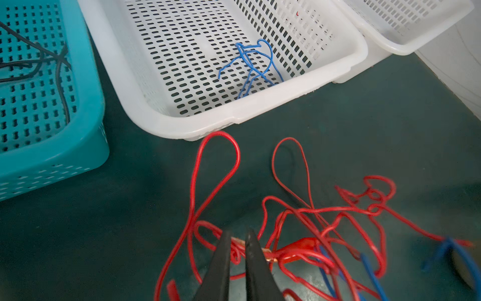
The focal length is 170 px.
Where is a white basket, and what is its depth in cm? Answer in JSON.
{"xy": [164, 43], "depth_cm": 26.1}
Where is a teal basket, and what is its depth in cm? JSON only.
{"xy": [47, 152], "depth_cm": 9.0}
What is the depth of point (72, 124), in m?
0.10
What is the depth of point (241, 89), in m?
0.26
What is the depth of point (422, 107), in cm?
34.0
